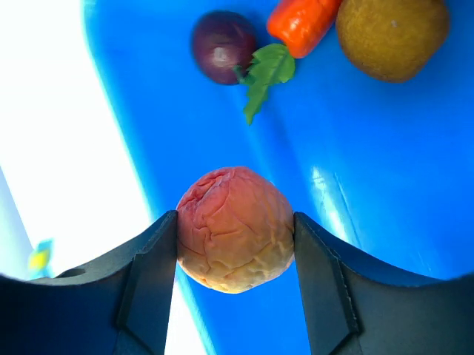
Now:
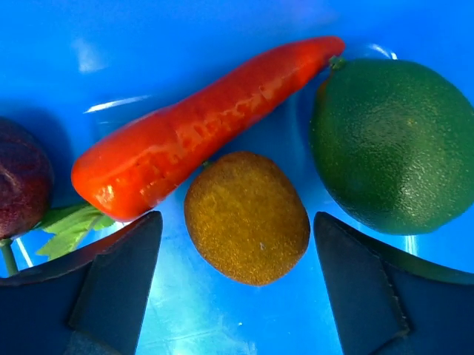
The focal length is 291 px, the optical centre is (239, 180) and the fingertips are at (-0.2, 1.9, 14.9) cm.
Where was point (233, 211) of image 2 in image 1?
[367, 2]
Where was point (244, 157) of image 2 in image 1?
out of view
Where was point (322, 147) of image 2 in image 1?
out of view
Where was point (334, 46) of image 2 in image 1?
out of view
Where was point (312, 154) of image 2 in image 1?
out of view
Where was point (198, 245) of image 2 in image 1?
[346, 46]
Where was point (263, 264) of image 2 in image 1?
[397, 41]
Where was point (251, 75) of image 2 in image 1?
out of view
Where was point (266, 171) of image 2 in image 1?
out of view
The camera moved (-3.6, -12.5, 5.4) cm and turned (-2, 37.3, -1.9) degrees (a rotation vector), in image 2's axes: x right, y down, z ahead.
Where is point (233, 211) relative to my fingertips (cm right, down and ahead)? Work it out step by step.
In image 1: (367, 2)
Lens distortion: small
With the camera's turn undone = (367, 2) rotated by (2, -37.3, 1.9) degrees = (175, 1)
Disparity in y = 1 - 211 = -210 px
Pixels from centre = 1 - 180 = -179 px
Depth = (focal length × move down - pixels from centre × move ahead) / disparity = (291 × (-12.5) - (-179) × 5.4) / (-210) = (-3637.5 - (-966.6)) / (-210) = -2670.9 / (-210) = 12.7 cm
Right of the camera = (x - centre x) × depth / focal length = (233 - 239) × 12.7 / 291 = -0.3 cm
Down from the camera = (y - centre y) × depth / focal length = (211 - 180) × 12.7 / 291 = 1.4 cm
Offset = (right, down, depth) - fingertips = (-0.3, 1.4, 12.7) - (-0.2, 1.9, 14.9) = (-0.1, -0.5, -2.2) cm
If I closed now, would that point be between the fingertips? no
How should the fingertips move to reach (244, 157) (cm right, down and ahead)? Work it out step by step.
In image 1: out of view, so can't triangulate
Depth ≈ 13.6 cm
Right of the camera = (x - centre x) × depth / focal length = (244 - 239) × 13.6 / 291 = 0.2 cm
Down from the camera = (y - centre y) × depth / focal length = (157 - 180) × 13.6 / 291 = -1.1 cm
Offset = (right, down, depth) - fingertips = (0.2, -1.1, 13.6) - (-0.2, 1.9, 14.9) = (0.4, -3.0, -1.3) cm
If I closed now, would that point be between the fingertips? no
